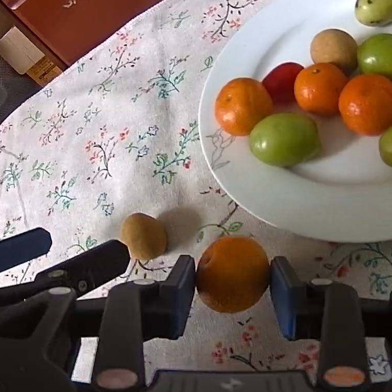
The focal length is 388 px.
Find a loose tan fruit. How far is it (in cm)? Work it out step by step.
Pixel: (145, 236)
Edges: (131, 213), (156, 258)
Size in the image = sqrt((156 - 131)^2 + (258 - 213)^2) = 51 px
True size ≈ 2.9 cm
Depth = focal length * true size / size in the image = 388 * 2.9 / 51 = 22.1 cm
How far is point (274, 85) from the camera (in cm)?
22.0
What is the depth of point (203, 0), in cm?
32.9
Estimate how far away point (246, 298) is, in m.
0.131
